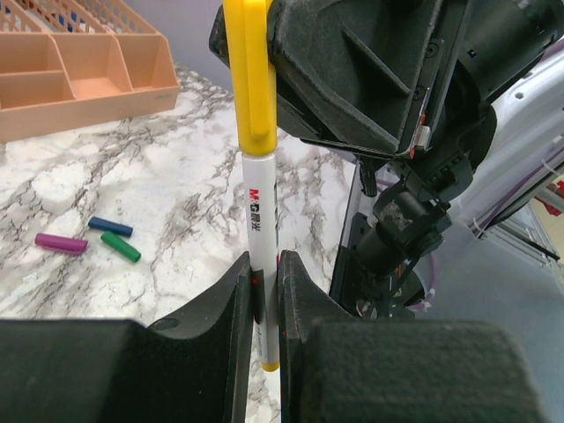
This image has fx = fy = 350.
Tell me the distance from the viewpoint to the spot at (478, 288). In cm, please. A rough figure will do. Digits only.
59
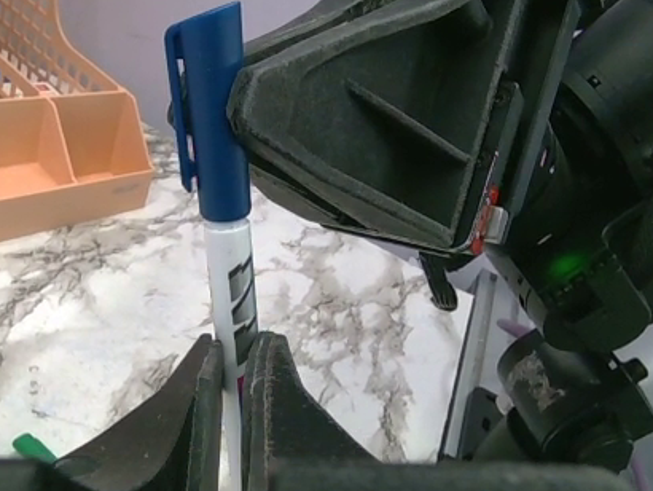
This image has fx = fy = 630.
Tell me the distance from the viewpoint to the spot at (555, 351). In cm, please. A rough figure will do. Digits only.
40
